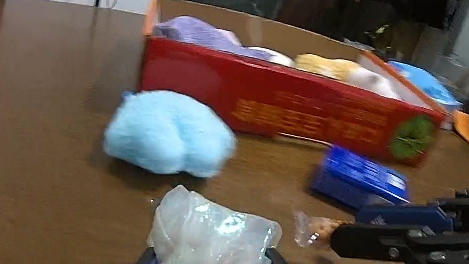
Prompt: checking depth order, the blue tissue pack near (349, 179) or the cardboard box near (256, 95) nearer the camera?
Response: The blue tissue pack, I think.

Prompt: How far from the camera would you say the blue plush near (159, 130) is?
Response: Estimated at 24.4 centimetres.

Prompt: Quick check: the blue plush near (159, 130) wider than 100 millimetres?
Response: no

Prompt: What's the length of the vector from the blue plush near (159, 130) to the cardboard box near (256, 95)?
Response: Straight line: 11.2 centimetres.

